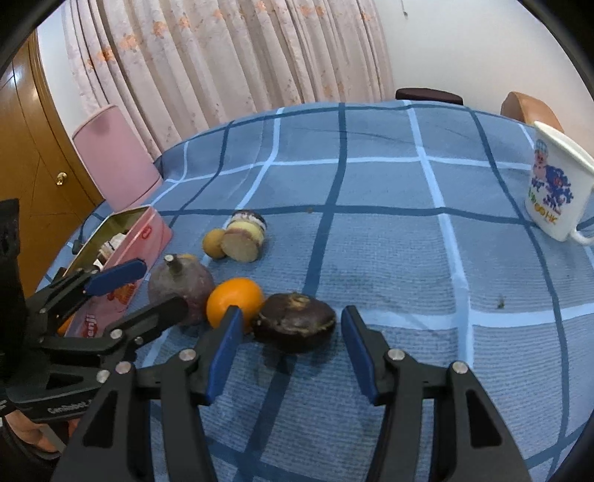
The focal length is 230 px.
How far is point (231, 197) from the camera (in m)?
0.278
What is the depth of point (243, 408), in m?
0.109
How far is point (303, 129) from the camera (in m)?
0.309
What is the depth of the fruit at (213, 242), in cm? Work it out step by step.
Actual size ≈ 2.6 cm
Edges: (213, 229), (214, 259)
Size in pixels = √((214 - 213)² + (259 - 229)²) = 30 px
Distance = focal length · actual size / size in pixels = 230 · 2.6 / 30 = 19.9 cm
